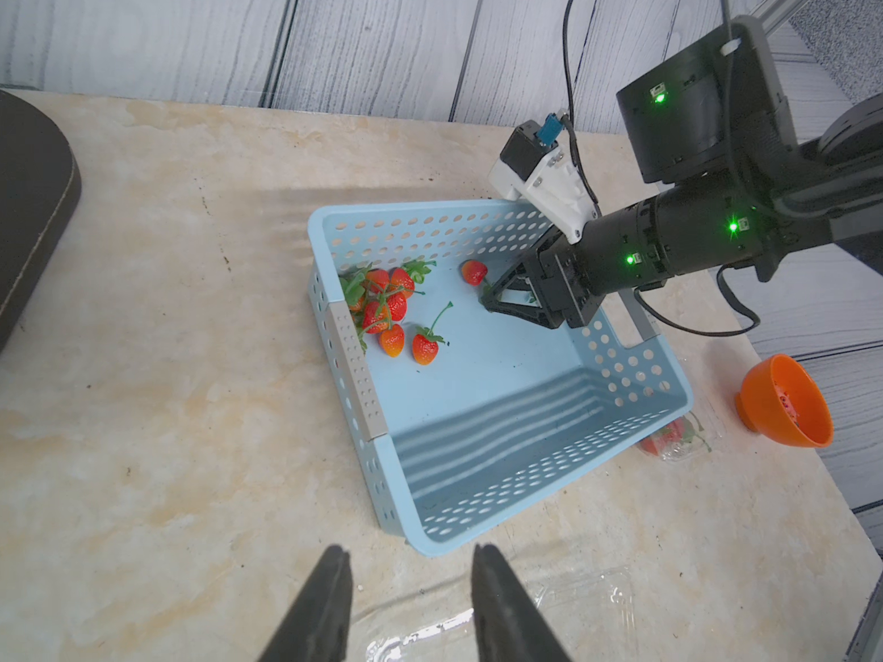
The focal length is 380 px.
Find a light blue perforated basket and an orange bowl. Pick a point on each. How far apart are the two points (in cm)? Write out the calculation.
Light blue perforated basket: at (477, 431), depth ≈ 32.3 cm
Orange bowl: at (780, 400), depth ≈ 43.9 cm
Offset in the image plane ≈ 37.4 cm
Depth offset = 43.9 - 32.3 = 11.6 cm
Straight-line distance = √(offset in the image plane² + depth offset²) = √(37.4² + 11.6²) = 39.2 cm
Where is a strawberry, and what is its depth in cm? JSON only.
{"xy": [424, 343], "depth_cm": 31.4}
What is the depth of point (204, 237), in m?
0.295
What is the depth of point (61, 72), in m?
0.291
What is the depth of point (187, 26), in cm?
30.0
